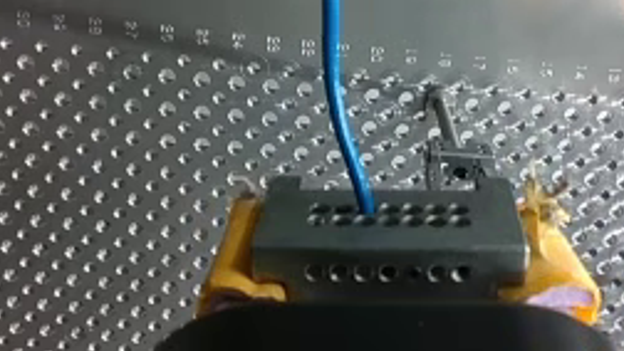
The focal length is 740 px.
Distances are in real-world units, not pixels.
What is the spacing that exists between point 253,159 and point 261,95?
0.041 meters

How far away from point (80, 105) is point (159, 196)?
0.070 m

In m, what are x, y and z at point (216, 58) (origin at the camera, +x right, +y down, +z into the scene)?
(-0.054, -0.068, 0.440)

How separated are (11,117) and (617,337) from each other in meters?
0.409

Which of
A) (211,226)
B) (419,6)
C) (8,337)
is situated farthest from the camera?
(8,337)

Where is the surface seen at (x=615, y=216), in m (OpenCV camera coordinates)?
(0.192, 0.026, 0.455)

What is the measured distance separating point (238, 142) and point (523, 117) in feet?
0.566

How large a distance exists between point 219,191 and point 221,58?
8.5 cm

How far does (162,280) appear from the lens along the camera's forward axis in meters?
0.496

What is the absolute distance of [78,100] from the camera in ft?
1.498

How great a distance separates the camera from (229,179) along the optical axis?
1.534ft

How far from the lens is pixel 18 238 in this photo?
1.617 ft

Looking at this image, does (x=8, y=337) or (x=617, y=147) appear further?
(x=8, y=337)

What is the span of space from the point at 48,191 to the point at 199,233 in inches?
3.69

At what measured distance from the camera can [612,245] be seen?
462mm

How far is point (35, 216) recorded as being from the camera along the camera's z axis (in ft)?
1.597

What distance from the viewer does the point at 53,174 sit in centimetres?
47.5

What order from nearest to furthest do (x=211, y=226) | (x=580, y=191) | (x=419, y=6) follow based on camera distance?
(x=419, y=6), (x=580, y=191), (x=211, y=226)

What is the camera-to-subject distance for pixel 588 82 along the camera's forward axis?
426mm

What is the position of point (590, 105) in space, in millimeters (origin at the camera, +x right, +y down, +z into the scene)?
(165, -42, 431)

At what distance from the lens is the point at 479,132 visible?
1.451ft

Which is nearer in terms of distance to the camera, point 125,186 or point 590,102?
point 590,102

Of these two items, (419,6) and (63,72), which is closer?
(419,6)
